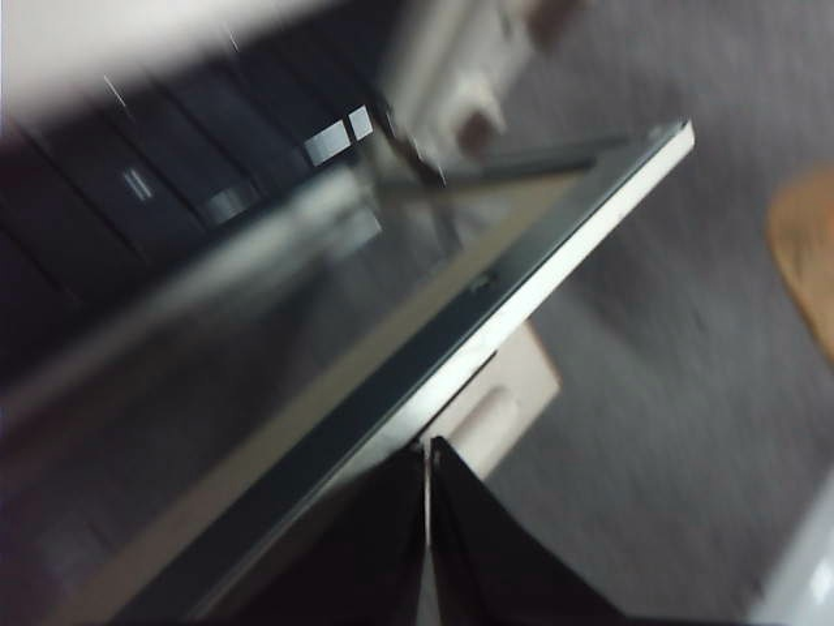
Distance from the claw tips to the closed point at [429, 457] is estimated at 2.5 cm.
